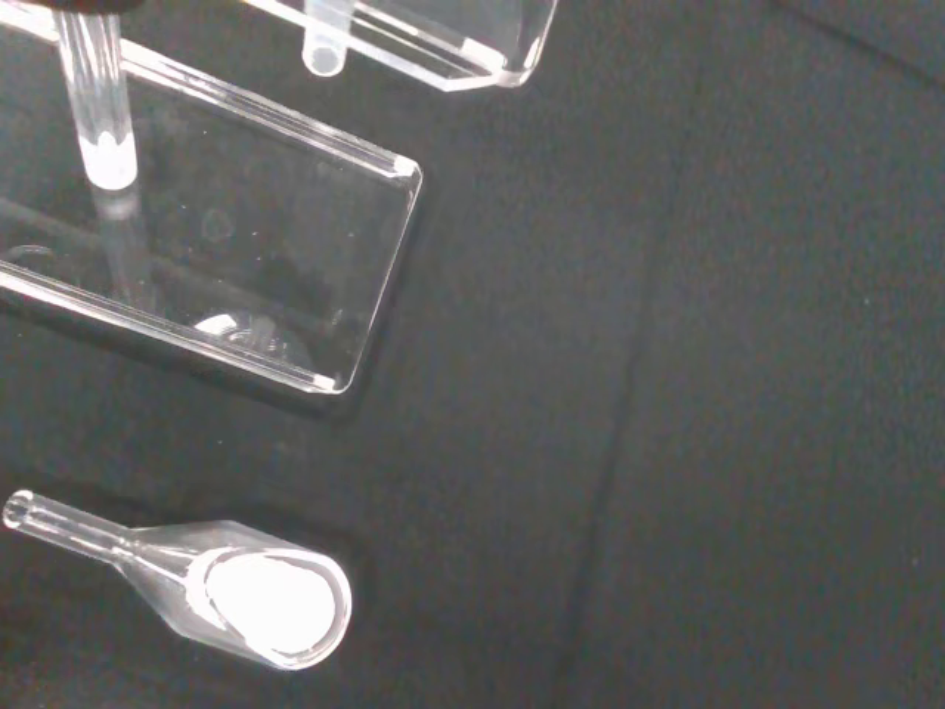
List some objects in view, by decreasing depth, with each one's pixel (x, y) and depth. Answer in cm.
clear plastic tray: [260, 237]; 32.2 cm
clear glass flask: [231, 587]; 27.0 cm
clear test tube: [89, 45]; 23.2 cm
clear plastic tray: [446, 45]; 14.7 cm

